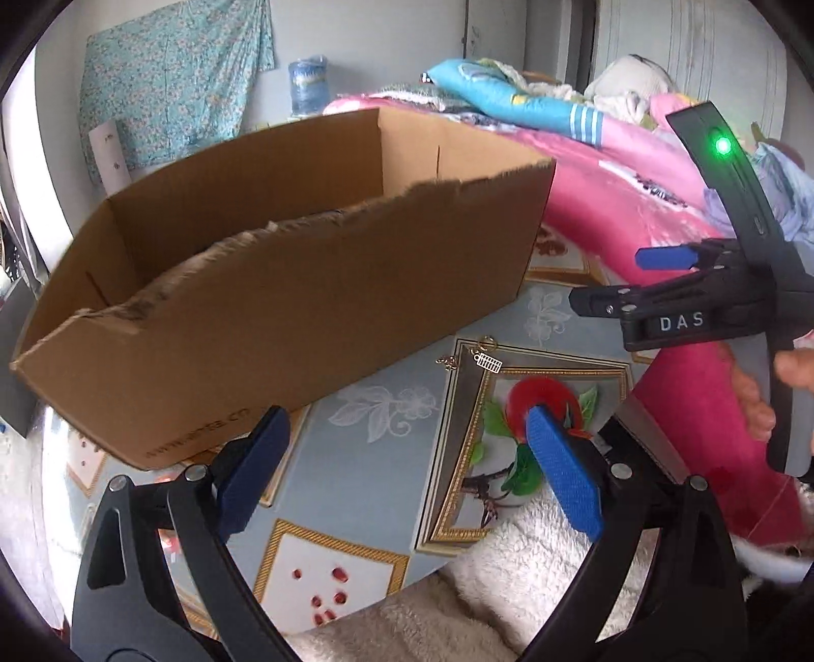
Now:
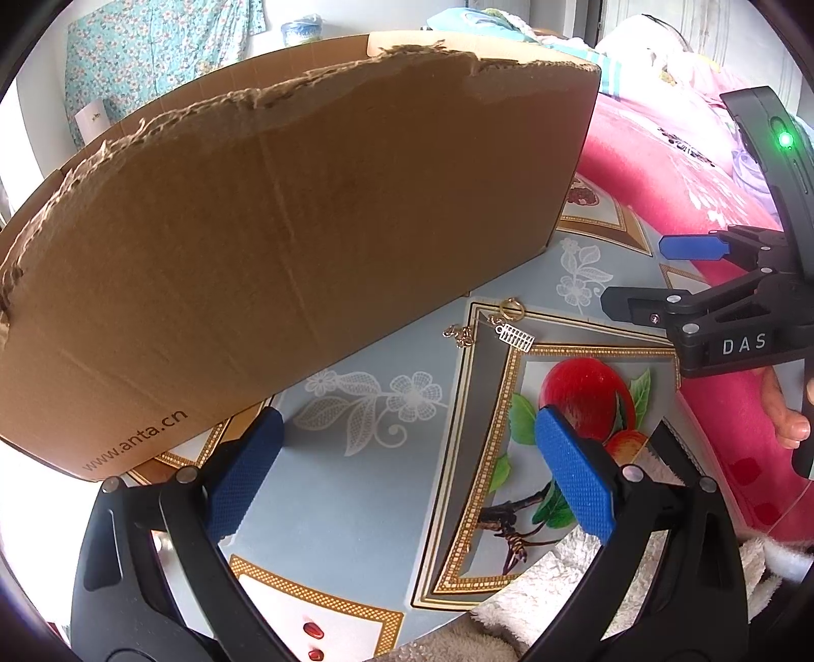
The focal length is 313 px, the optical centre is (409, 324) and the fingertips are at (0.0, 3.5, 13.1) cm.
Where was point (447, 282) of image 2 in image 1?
[440, 324]
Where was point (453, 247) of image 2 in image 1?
[443, 300]
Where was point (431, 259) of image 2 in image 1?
[428, 309]
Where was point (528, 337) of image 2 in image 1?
[497, 362]
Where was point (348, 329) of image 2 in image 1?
[371, 355]
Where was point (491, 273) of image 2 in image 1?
[472, 317]
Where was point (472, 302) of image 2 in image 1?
[458, 339]
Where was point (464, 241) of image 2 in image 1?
[450, 296]
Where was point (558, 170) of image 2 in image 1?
[521, 242]
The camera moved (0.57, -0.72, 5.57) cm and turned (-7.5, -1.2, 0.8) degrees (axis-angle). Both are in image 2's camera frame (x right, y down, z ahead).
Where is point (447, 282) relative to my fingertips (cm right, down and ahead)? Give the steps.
Same point in image 1: (440, 324)
Lens distortion: small
Corrected for the turn = (440, 324) rotated by (7.5, 1.2, -0.8) degrees = (447, 282)
Parallax in x = 447 - 447 = 0 px, too small to triangulate
Estimated depth ≈ 13.3 cm
Right of the camera = (x - centre x) · depth / focal length = (447 - 409) · 13.3 / 313 = 1.6 cm
Down from the camera = (y - centre y) · depth / focal length = (282 - 324) · 13.3 / 313 = -1.8 cm
Offset = (right, down, depth) - fingertips = (1.6, -1.8, 13.3) - (0.0, 3.5, 13.1) = (1.6, -5.3, 0.2) cm
Is that point where the fingertips would close? no
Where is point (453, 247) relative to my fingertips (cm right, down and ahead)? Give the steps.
Same point in image 1: (443, 300)
Lens distortion: too large to triangulate
Estimated depth ≈ 11.7 cm
Right of the camera = (x - centre x) · depth / focal length = (453 - 409) · 11.7 / 313 = 1.6 cm
Down from the camera = (y - centre y) · depth / focal length = (247 - 324) · 11.7 / 313 = -2.9 cm
Offset = (right, down, depth) - fingertips = (1.6, -2.9, 11.7) - (0.0, 3.5, 13.1) = (1.6, -6.4, -1.4) cm
Is that point where the fingertips would close? no
